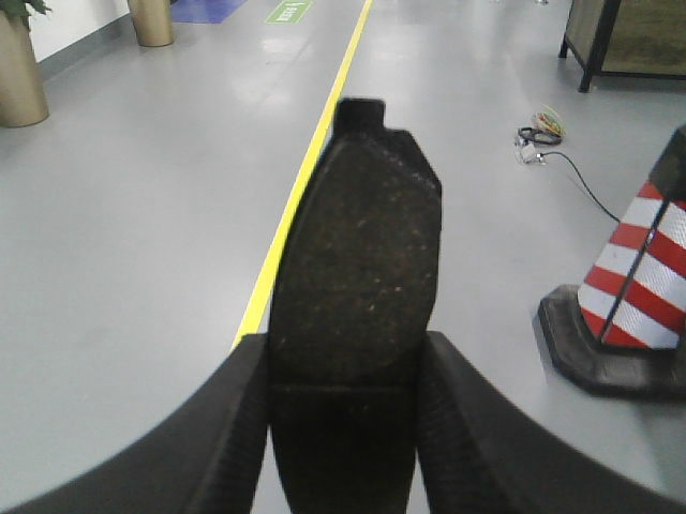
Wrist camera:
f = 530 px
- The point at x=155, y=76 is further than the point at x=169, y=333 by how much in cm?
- Approximately 164 cm.
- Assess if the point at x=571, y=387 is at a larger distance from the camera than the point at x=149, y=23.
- No.
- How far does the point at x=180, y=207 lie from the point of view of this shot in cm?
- Approximately 203 cm.
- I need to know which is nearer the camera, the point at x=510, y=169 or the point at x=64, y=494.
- The point at x=64, y=494.
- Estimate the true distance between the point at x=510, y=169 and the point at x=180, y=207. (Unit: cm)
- Approximately 138 cm.
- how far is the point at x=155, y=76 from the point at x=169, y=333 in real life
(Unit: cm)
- Approximately 215 cm.
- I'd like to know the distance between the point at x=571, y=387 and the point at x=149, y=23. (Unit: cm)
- Approximately 338 cm.
